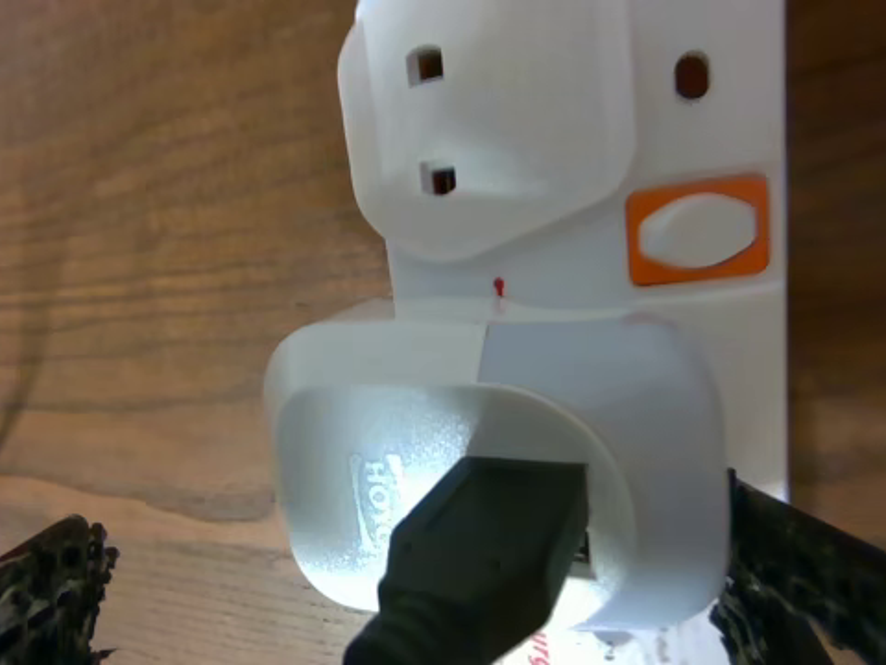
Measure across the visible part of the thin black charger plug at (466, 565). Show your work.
Physical span ~ 1.6 cm
Endpoints: (392, 536), (555, 601)
Span in pixels = sqrt((555 - 392)**2 + (601 - 536)**2) = 175 px
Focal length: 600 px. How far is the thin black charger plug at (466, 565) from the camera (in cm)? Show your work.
Depth = focal length * physical span / span in pixels = 600 * 1.6 / 175 = 5.5 cm
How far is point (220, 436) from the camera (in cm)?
17.4
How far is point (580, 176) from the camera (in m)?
0.092
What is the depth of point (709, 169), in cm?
9.0
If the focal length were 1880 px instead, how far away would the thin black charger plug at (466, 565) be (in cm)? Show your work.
Depth = focal length * physical span / span in pixels = 1880 * 1.6 / 175 = 17.2 cm
